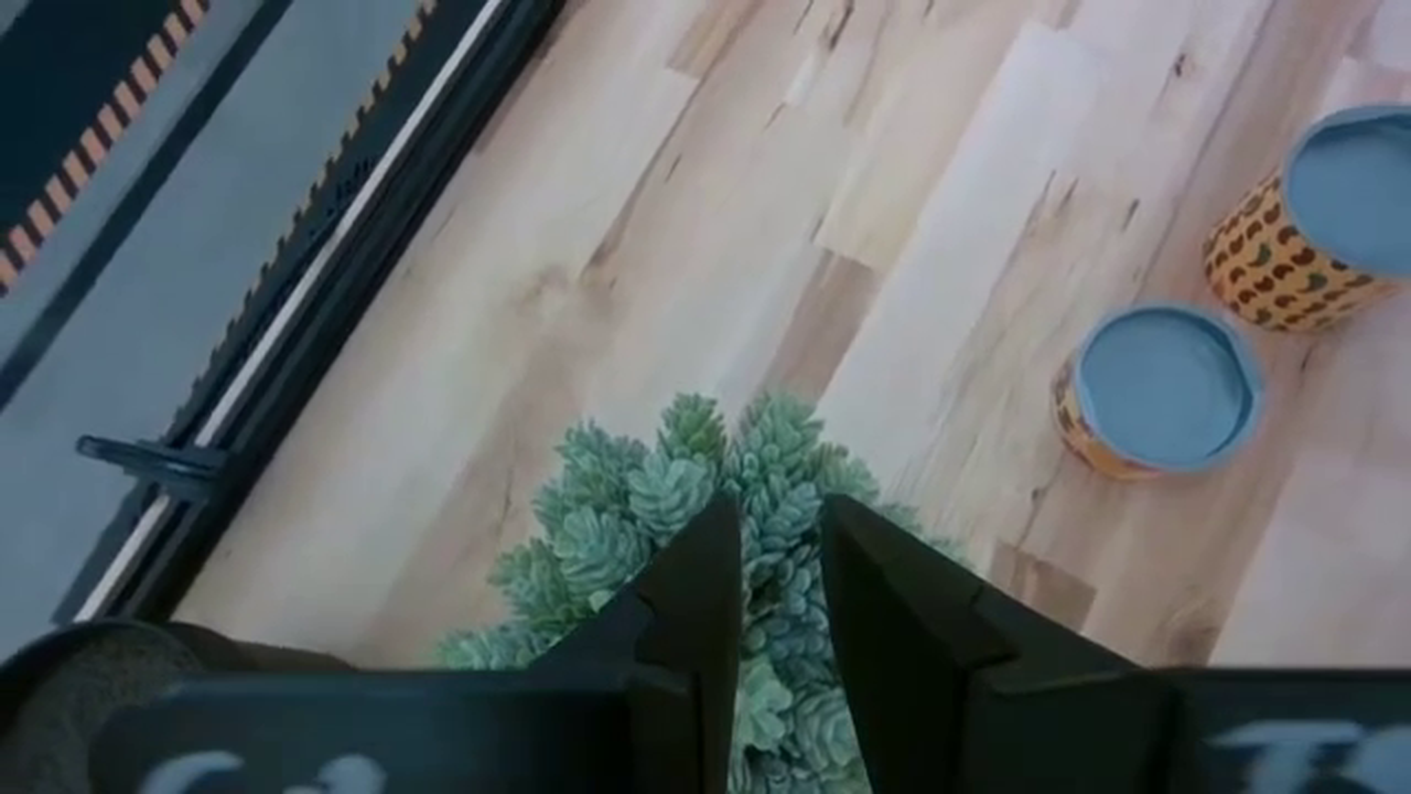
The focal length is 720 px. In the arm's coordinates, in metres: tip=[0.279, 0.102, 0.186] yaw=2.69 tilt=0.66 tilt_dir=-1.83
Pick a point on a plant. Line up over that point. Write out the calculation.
Plant: pixel (609, 481)
Going straight down, the gripper lands at: (799, 569)
Gap right in the picture ≈ -0.053 m
Gap up in the picture ≈ 0.024 m
Picture right, in the arm's axes = (cos(yaw), sin(yaw)) = (cos(2.69), sin(2.69)) = (-0.900, 0.436)
Picture up, in the arm's axes = (-sin(yaw), cos(yaw)) = (-0.436, -0.900)
Move = gap right × picture right + gap up × picture up = -0.053 × (-0.900, 0.436) + 0.024 × (-0.436, -0.900) = (0.037, -0.045) m
Target = tip + move = (0.279, 0.102) + (0.037, -0.045) = (0.316, 0.057) m
Distance to move = √(0.037² + (-0.045)²) = 0.058 m
Lined up to begin with (within 0.02 m)? 0.058 ≥ 0.02, so no
